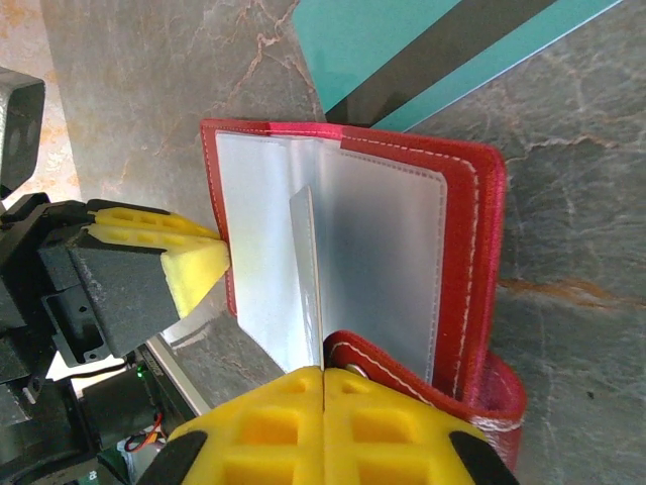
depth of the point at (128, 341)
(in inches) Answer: about 7.1 inches
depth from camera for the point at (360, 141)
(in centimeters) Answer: about 10.7 centimeters
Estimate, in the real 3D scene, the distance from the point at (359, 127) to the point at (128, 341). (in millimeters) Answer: about 145 millimeters
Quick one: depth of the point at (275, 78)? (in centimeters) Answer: about 14.4 centimeters
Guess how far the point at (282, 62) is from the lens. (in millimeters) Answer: about 139 millimeters
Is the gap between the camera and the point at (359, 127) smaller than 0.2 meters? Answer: yes
